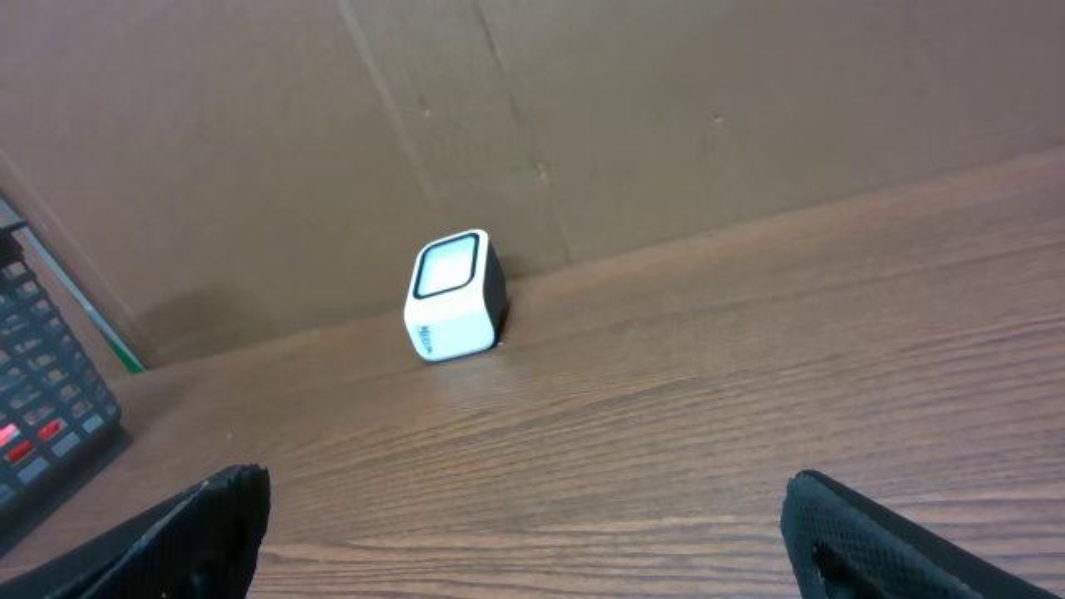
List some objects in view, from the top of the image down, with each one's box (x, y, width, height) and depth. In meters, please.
- dark gray plastic basket: [0, 223, 120, 298], 0.592 m
- white cube device: [404, 230, 104, 131], 0.524 m

